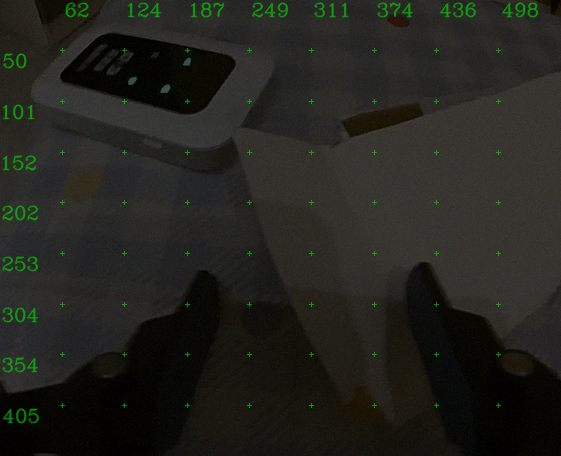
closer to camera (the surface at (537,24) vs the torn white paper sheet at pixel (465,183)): the torn white paper sheet at pixel (465,183)
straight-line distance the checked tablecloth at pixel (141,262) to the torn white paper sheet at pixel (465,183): 12 cm
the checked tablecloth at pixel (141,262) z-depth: 14 cm
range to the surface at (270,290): 13 cm
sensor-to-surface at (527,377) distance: 7 cm
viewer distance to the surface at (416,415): 11 cm
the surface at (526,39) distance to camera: 21 cm
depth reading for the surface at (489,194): 15 cm
